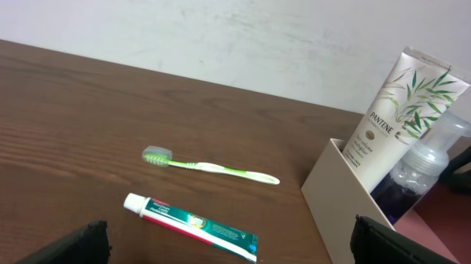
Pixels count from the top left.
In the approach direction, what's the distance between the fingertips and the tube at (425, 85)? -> 0.149 meters
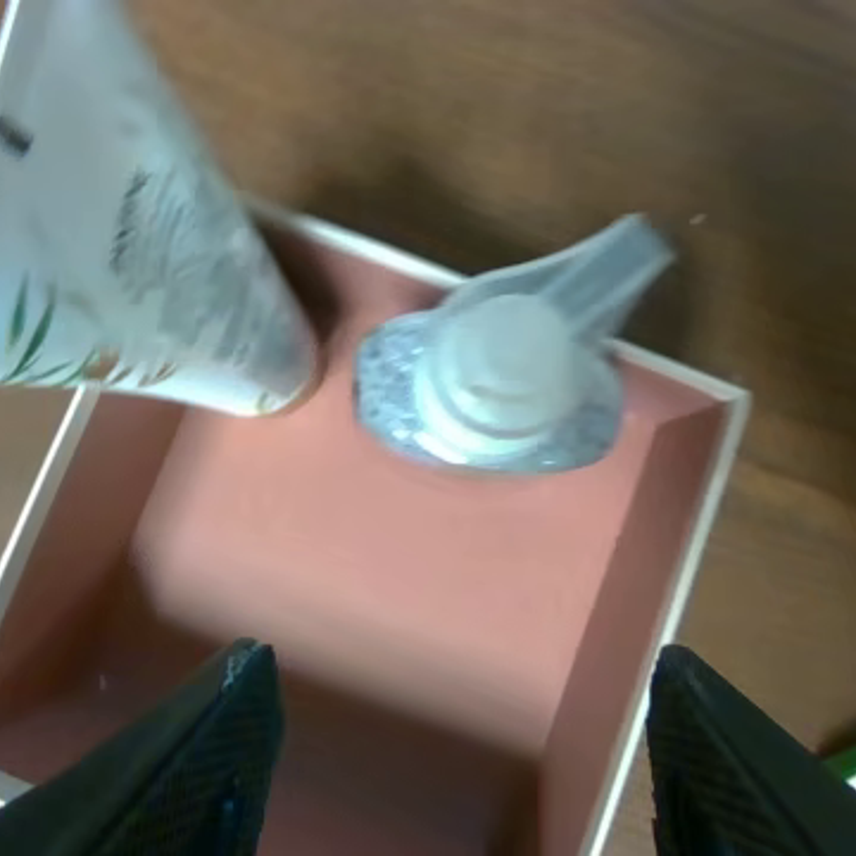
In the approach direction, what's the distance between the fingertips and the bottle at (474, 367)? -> 0.074 meters
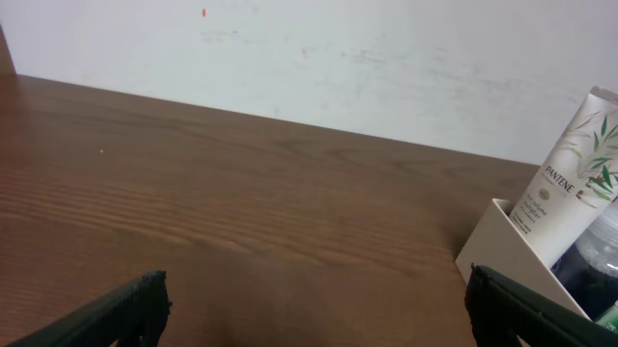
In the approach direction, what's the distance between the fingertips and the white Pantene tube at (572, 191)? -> 0.136 meters
